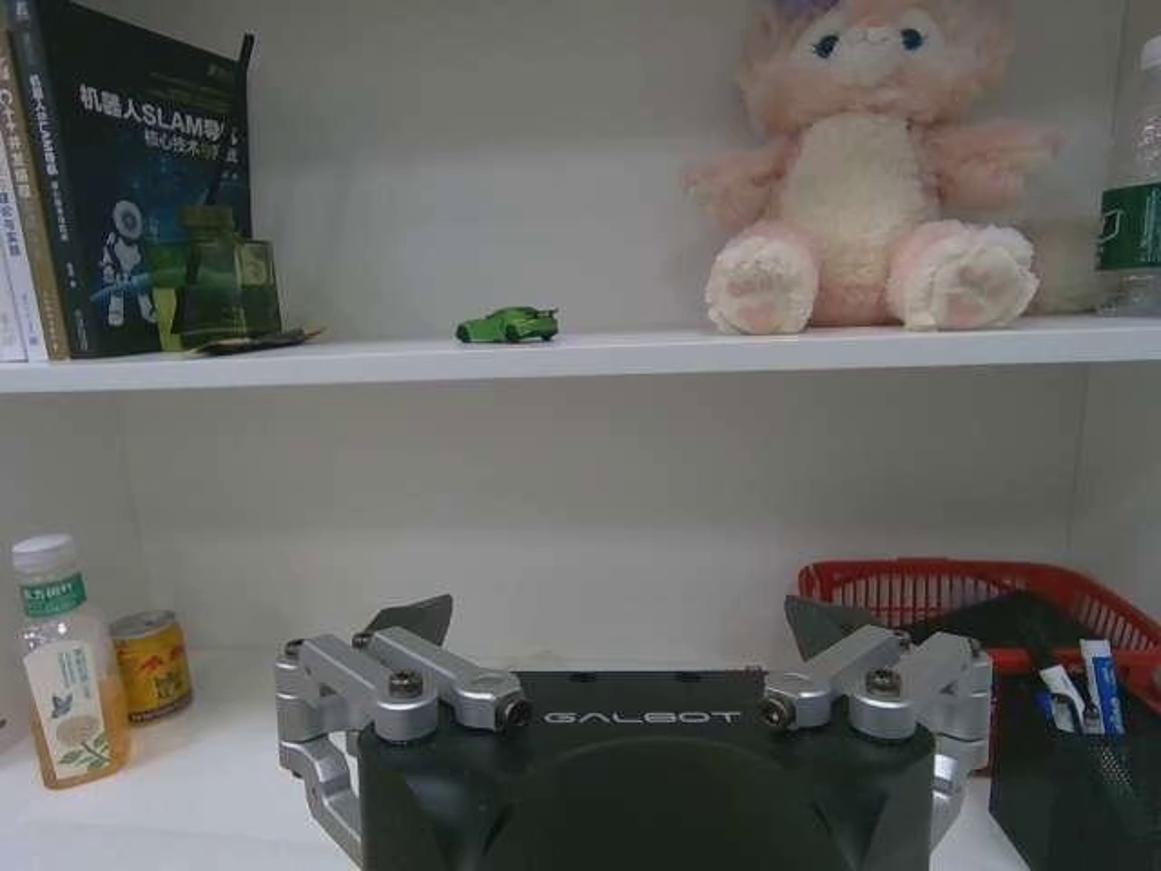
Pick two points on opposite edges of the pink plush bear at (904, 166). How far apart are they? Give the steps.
Physical size ≈ 22.7 cm
Opposite edges: (701, 166), (1036, 166)
Size in pixels = 1036 - 701 = 335 px
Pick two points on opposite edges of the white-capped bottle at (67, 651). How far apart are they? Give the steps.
Physical size ≈ 20.7 cm
Opposite edges: (47, 535), (90, 780)
Size in pixels = √((90 - 47)² + (780 - 535)²) = 249 px
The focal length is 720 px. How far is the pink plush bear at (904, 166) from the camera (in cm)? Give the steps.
Depth = focal length · physical size / size in pixels = 720 · 22.7 / 335 = 48.8 cm
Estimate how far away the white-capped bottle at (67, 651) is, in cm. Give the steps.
Depth = focal length · physical size / size in pixels = 720 · 20.7 / 249 = 59.9 cm
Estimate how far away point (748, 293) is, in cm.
45.7
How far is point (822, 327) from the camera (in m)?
0.518
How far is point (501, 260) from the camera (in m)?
0.674
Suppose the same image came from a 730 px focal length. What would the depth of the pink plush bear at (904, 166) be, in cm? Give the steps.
Depth = focal length · physical size / size in pixels = 730 · 22.7 / 335 = 49.5 cm
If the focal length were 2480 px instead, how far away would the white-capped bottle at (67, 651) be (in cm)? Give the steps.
Depth = focal length · physical size / size in pixels = 2480 · 20.7 / 249 = 206.2 cm
